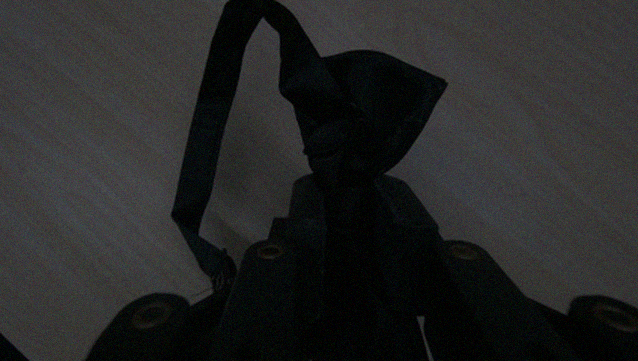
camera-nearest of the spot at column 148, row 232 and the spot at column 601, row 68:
spot at column 148, row 232
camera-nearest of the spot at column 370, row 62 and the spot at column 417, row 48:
spot at column 370, row 62
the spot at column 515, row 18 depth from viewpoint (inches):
7.6
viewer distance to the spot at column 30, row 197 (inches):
6.2
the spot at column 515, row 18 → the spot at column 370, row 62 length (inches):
6.1
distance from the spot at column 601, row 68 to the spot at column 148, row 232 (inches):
10.4
